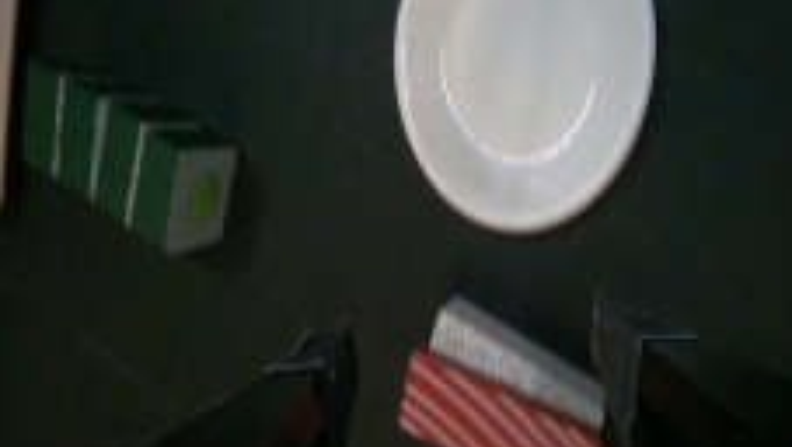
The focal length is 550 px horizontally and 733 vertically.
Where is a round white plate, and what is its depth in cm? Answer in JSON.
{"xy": [528, 47], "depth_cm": 19.9}
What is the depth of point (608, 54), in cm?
19.0
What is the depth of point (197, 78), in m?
0.25
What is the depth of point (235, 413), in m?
0.10
